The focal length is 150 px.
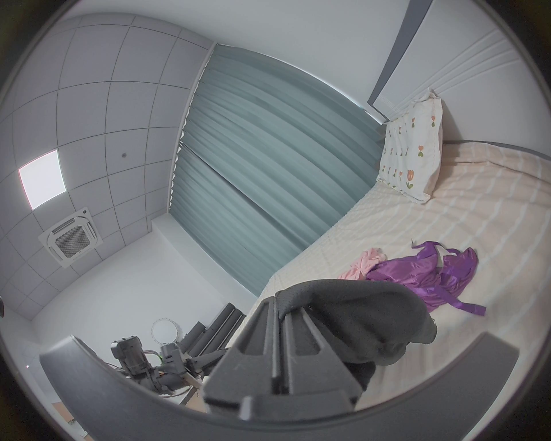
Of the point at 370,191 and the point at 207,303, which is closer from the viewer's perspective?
the point at 370,191

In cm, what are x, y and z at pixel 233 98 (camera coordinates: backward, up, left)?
(-144.3, 146.9, 50.0)

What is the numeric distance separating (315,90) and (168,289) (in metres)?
3.809

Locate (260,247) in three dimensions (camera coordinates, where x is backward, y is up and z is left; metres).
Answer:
(-2.264, -0.409, 0.224)

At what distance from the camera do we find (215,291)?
261.2cm

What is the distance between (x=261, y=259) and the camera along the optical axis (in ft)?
7.769

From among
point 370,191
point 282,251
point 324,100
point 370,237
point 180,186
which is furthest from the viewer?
point 180,186

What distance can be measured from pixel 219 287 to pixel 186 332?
1058 millimetres

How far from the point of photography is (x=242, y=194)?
1992mm

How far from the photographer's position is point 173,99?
1.418 m

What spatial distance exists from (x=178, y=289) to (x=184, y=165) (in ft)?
7.705

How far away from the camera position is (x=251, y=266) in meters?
2.563

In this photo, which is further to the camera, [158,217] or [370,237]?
[158,217]

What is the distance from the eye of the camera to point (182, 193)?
100.06 inches

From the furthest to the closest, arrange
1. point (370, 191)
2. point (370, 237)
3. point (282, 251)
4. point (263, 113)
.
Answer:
point (282, 251)
point (263, 113)
point (370, 191)
point (370, 237)

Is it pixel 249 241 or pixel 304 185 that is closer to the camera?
pixel 304 185

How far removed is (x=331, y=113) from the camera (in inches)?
46.62

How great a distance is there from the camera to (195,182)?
2.270 m

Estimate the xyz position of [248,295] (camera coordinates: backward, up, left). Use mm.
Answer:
(-2836, -1528, 546)

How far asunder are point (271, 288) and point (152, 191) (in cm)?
268.0

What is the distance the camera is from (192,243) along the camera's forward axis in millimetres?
2917

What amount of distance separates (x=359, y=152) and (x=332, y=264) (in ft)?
3.674

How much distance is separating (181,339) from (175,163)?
3.166m
